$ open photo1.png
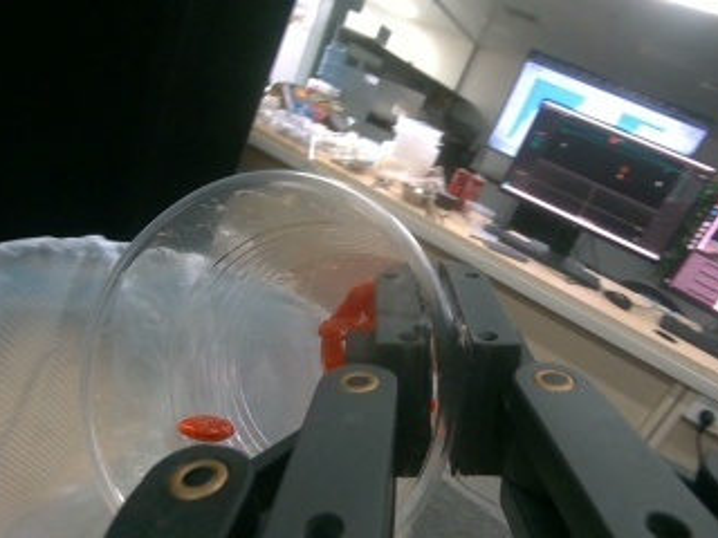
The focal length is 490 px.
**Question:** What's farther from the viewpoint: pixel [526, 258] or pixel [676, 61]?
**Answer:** Pixel [676, 61]

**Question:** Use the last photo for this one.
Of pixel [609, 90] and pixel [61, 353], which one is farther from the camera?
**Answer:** Pixel [609, 90]

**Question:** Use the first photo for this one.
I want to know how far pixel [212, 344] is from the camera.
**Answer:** 17 cm

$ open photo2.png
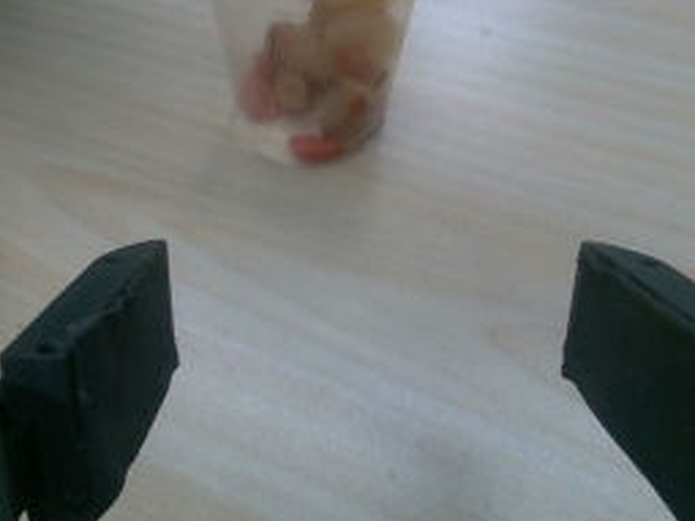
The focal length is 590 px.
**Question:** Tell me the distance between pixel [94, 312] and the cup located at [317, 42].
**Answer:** 10 cm

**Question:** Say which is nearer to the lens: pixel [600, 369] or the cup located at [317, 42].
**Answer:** Pixel [600, 369]

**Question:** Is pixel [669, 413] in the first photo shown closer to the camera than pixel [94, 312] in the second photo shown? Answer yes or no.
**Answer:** No

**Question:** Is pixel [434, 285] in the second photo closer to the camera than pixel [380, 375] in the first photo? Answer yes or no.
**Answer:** No

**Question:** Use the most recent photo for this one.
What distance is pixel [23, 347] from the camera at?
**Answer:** 6 cm

